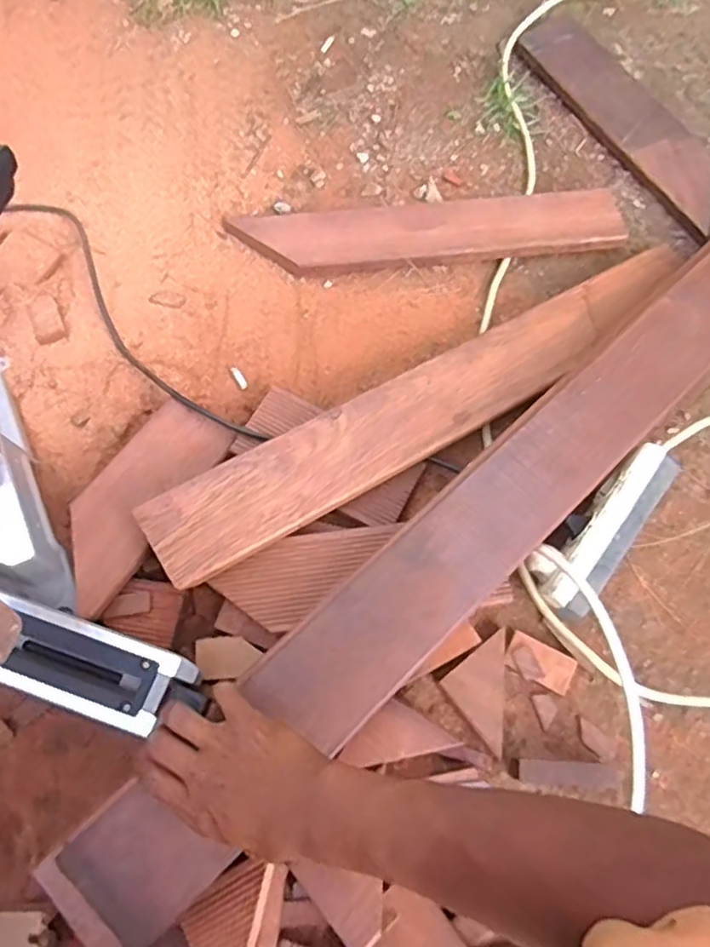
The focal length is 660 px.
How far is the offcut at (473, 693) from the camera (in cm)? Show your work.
Edges: (500, 628), (498, 759)
True span: about 12.0 cm
Span in the image = sqrt((500 - 498)^2 + (759 - 628)^2) = 131 px
Distance from the camera = focal length * true span / span in the image = 660 * 12.0 / 131 = 60.5 cm
